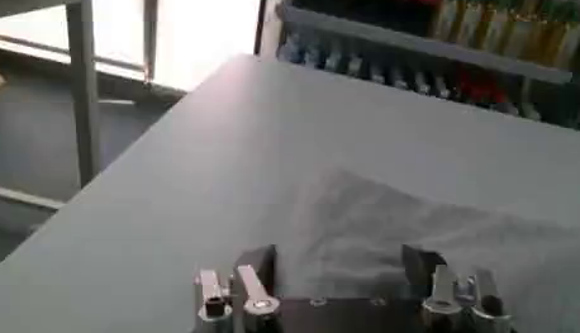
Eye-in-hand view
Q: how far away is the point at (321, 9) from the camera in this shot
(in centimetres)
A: 121.4
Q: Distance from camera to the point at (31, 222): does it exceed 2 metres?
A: No.
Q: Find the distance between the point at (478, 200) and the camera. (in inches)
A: 12.8
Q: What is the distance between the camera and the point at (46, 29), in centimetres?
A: 212.2
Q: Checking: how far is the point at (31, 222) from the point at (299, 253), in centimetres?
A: 134.0
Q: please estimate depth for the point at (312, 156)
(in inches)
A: 13.4
